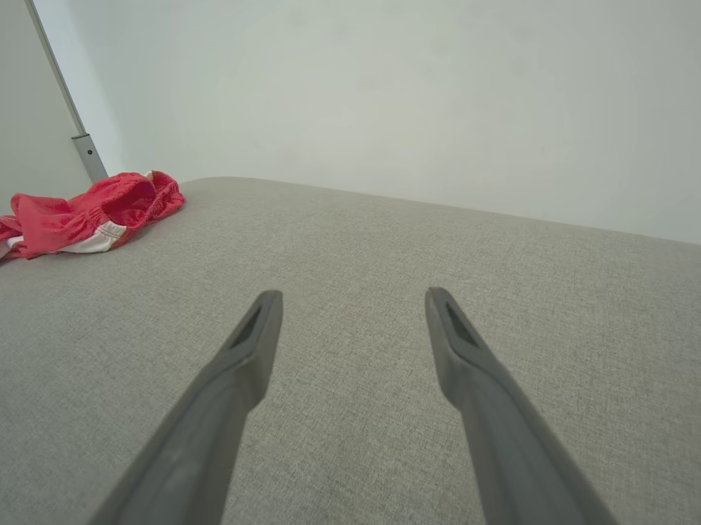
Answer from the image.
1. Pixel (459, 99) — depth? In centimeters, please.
Pixel (459, 99) sits about 52.0 cm away.
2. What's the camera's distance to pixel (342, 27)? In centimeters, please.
Estimated at 57.0 cm.
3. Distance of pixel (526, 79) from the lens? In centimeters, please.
Estimated at 46.6 cm.
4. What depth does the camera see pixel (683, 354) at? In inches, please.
The camera is 7.3 in from pixel (683, 354).
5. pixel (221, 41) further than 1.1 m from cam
no
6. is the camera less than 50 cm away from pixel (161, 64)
no
